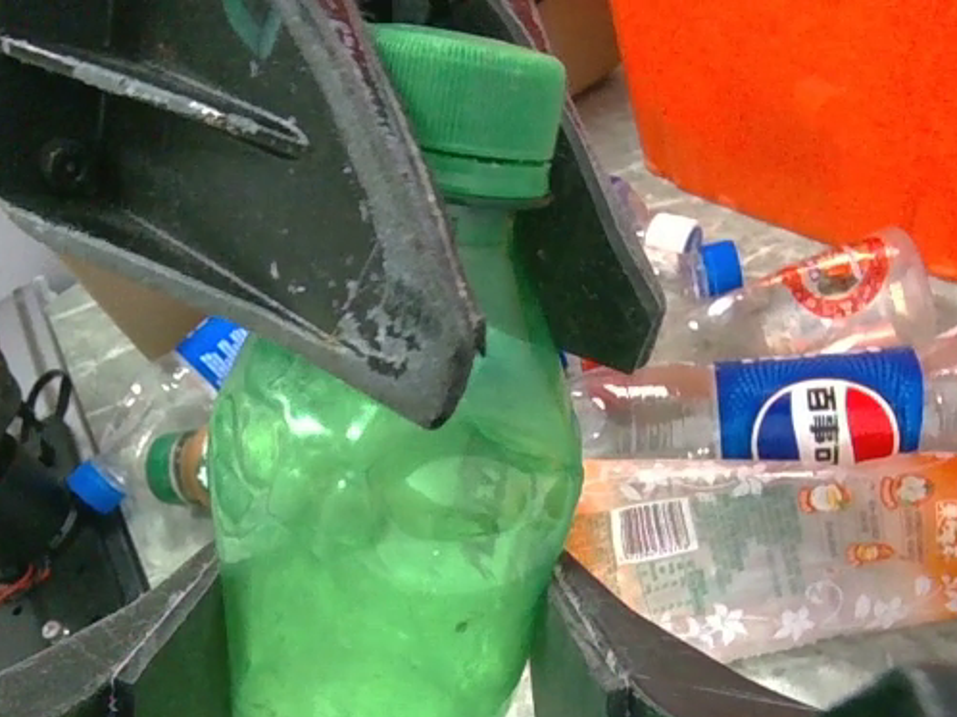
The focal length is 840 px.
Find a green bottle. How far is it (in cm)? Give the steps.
Location: (392, 523)
Endpoints: (210, 473), (581, 473)
Span in pixels = 581 − 210 = 371 px
Physical span ≈ 5.4 cm
Distance = focal length × physical span ÷ span in pixels = 840 × 5.4 ÷ 371 = 12.2 cm
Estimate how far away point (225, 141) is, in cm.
10.7
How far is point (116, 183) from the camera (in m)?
0.123
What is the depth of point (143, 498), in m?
0.485
